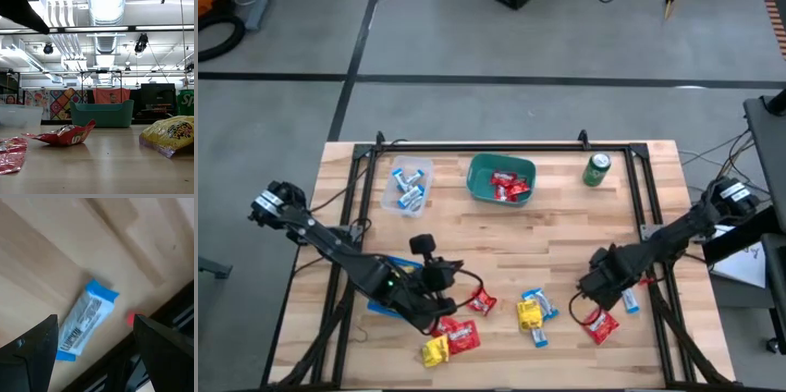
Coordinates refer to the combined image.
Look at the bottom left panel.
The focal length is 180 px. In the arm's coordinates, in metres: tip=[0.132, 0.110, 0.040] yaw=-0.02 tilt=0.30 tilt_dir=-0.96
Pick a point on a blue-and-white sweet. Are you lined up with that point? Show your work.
Blue-and-white sweet: pixel (82, 321)
Going straight down, the gripper lands at: (88, 286)
Gap right in the picture ≈ -0.005 m
Gap up in the picture ≈ -0.033 m
Picture right, in the arm's axes = (cos(yaw), sin(yaw)) = (cos(-0.02), sin(-0.02)) = (1.000, -0.020)
Picture up, in the arm's axes = (-sin(yaw), cos(yaw)) = (0.020, 1.000)
Move = gap right × picture right + gap up × picture up = -0.005 × (1.000, -0.020) + (-0.033) × (0.020, 1.000) = (-0.006, -0.033) m
Goal = tip + move = (0.132, 0.110) + (-0.006, -0.033) = (0.126, 0.077) m
Distance to move = √((-0.006)² + (-0.033)²) = 0.034 m
Lined up (within 0.02 m)? 0.034 ≥ 0.02, so no
